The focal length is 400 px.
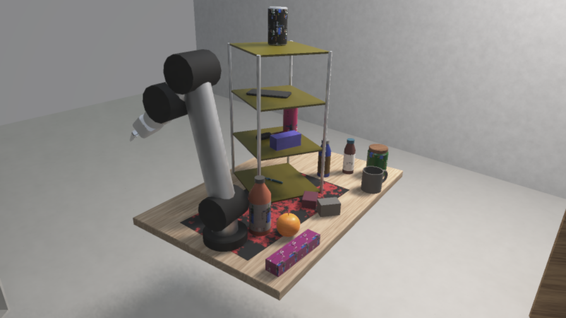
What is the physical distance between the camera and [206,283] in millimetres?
2218

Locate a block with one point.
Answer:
[309, 199]

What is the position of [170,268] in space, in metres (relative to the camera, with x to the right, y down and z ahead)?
(-0.663, 0.644, 2.331)

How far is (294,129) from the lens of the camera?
145.4 cm

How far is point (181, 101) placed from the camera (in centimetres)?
101.4

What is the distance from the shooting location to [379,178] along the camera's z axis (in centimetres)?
142.7

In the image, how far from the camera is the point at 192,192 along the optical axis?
4.697 feet

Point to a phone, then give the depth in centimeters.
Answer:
(270, 93), 137.5 centimeters

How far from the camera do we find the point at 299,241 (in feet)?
3.609

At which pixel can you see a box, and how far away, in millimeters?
(292, 252), 1055 millimeters

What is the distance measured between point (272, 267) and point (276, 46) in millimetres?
729

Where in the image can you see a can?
(277,26)

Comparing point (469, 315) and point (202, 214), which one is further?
point (469, 315)

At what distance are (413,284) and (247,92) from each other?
1.538 m

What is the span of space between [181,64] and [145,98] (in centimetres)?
14.6

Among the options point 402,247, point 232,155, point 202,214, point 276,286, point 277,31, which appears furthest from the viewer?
point 402,247

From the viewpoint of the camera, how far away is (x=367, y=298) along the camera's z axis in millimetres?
2133

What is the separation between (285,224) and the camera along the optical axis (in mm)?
1149

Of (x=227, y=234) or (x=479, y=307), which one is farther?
(x=479, y=307)

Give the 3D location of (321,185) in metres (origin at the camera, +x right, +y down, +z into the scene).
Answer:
(0.140, 0.096, 1.425)

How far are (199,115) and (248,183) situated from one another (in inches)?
20.79
